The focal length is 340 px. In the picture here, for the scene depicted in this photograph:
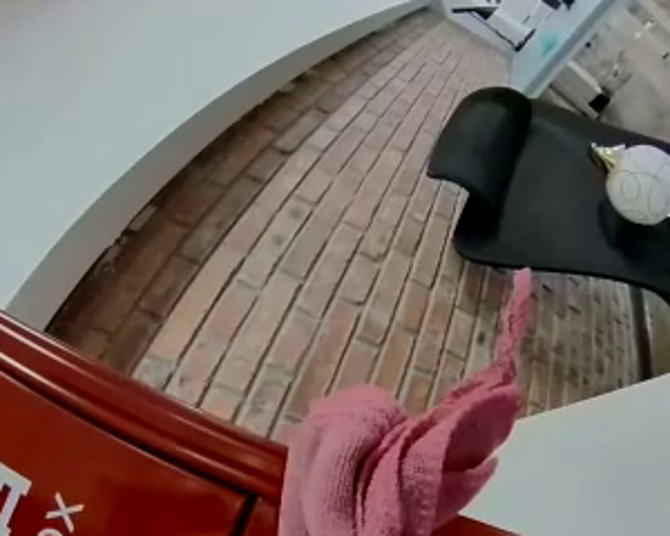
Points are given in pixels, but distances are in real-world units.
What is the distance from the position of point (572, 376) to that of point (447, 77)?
52.06 inches

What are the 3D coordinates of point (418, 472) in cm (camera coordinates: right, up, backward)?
(2.6, -6.1, -8.7)

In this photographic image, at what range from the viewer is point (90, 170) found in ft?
1.540

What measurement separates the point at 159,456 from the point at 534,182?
31.73 inches

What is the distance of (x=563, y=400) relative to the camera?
64.4 centimetres

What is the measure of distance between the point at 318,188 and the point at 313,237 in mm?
143

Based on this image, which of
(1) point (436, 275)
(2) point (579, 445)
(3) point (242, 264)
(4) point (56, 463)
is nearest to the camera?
(4) point (56, 463)

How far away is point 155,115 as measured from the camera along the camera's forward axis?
1.879ft

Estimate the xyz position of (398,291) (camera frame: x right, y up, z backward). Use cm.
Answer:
(12.5, -4.4, -66.6)

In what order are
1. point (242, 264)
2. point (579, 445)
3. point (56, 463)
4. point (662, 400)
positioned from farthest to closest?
point (242, 264) > point (579, 445) > point (662, 400) > point (56, 463)

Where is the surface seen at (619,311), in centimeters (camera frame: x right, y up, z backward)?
(96.5, -8.1, -93.9)

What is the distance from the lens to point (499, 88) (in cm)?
74.7

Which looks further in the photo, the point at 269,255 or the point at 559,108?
the point at 559,108

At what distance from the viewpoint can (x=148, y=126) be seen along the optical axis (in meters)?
0.552

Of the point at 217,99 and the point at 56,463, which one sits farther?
the point at 217,99

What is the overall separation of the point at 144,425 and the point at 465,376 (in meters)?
0.608

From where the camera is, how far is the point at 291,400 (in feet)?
1.591

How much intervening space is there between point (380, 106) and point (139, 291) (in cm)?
89.0

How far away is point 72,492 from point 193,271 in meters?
0.516

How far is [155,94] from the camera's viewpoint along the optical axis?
0.606m

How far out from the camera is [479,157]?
2.250 feet

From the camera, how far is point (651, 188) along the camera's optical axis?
430 millimetres
